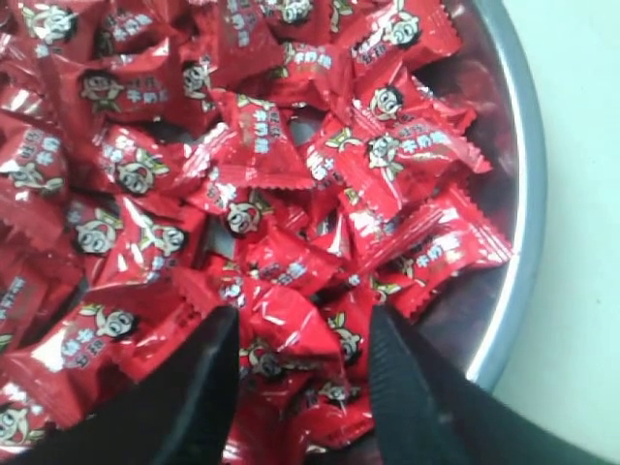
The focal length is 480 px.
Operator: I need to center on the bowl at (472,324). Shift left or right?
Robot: Right.
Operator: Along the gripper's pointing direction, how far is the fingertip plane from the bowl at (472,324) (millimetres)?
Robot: About 16 mm.
